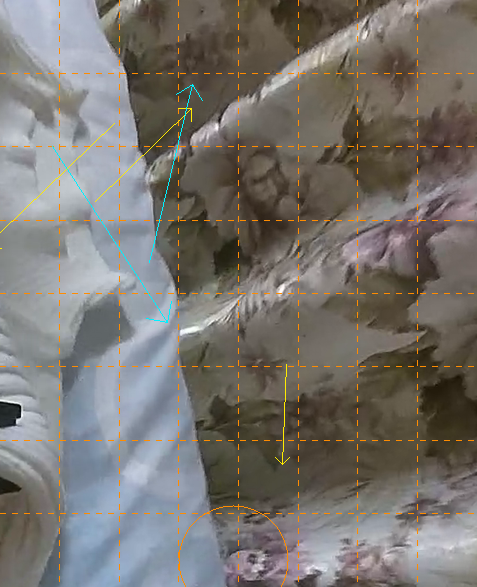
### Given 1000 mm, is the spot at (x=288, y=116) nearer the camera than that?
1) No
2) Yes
2

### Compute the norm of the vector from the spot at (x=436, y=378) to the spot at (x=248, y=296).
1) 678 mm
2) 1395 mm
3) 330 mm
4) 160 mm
4

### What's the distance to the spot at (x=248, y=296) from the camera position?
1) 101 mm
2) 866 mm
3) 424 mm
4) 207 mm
3

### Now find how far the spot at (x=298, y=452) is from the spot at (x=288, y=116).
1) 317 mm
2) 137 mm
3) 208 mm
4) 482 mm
1

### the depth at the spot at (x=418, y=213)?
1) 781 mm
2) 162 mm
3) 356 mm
3

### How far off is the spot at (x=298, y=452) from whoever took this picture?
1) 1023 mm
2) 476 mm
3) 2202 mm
2

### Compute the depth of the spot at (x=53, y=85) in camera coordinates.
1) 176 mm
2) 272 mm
2

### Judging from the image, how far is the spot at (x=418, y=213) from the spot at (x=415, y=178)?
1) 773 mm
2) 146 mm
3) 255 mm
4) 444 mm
2

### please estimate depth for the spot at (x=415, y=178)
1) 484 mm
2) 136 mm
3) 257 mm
1

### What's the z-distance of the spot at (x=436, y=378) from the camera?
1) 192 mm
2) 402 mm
2

